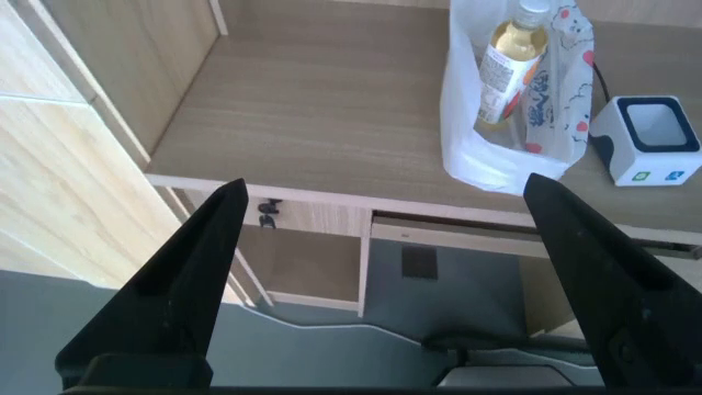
Prompt: What is the distance between the camera and point [523, 136]?
[A] 49.8 cm
[B] 31.6 cm
[C] 78.3 cm
[D] 20.1 cm
Response: A

Prompt: Point [393, 194] is how far from the camera?
[A] 45.6 cm
[B] 22.0 cm
Response: A

Prompt: I'd like to know the distance between point [34, 289] and point [523, 136].
[A] 139.3 cm
[B] 201.0 cm
[C] 418.5 cm
[D] 290.0 cm
Response: A

Prompt: depth of point [47, 54]
[A] 53.4 cm
[B] 34.1 cm
Response: B

Prompt: 200 cm: is point [34, 289] farther than that from the camera?
[A] No
[B] Yes
Response: A

